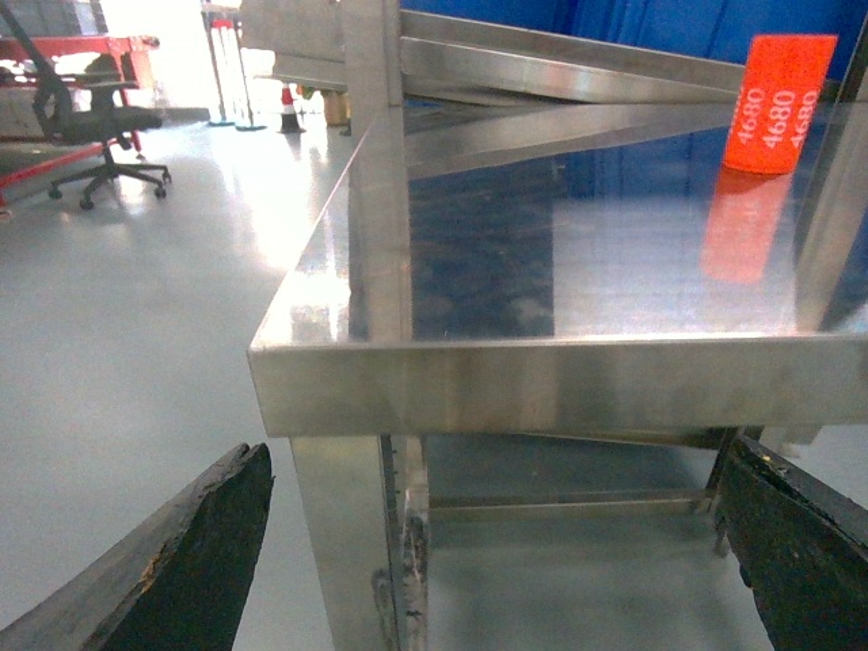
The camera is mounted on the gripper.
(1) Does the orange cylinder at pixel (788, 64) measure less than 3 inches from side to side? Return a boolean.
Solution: True
